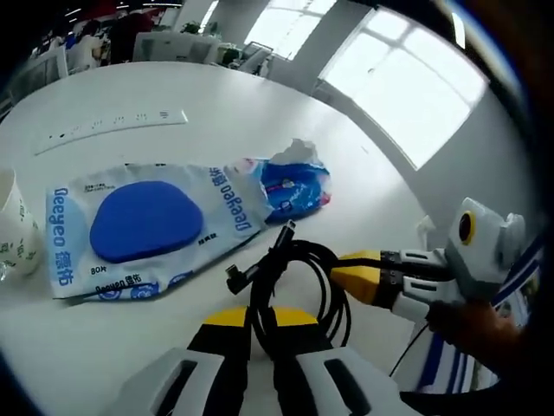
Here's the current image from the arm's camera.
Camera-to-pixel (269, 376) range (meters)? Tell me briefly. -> Roughly 0.121 meters from the viewpoint.
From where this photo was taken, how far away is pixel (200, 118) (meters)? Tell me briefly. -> Looks like 0.270 meters.
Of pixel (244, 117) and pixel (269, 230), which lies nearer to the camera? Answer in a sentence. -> Pixel (269, 230) sits closer.
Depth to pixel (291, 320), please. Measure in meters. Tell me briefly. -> Estimated at 0.085 meters.
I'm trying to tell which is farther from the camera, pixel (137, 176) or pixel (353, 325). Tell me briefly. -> Pixel (353, 325), I'd say.
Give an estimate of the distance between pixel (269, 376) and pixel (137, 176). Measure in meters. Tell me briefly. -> Best guess: 0.235 meters.
